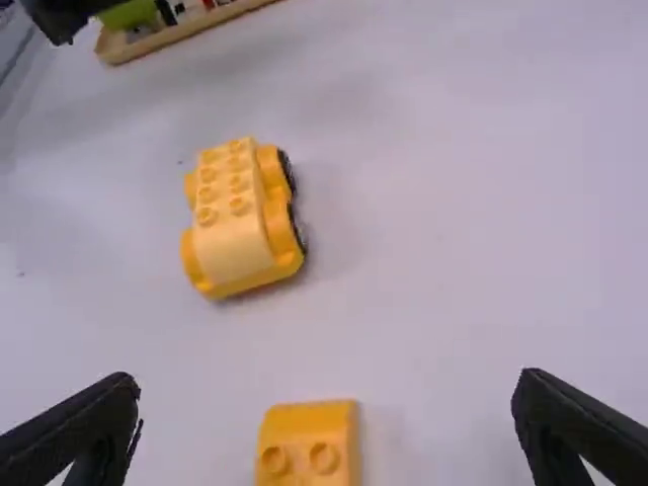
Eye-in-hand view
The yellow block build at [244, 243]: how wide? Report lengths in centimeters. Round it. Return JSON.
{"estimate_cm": 5}
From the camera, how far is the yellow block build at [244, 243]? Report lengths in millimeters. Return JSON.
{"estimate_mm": 181}
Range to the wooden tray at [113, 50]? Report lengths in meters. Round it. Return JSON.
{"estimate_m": 0.47}
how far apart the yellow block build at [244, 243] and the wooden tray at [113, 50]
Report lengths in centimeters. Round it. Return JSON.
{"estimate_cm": 43}
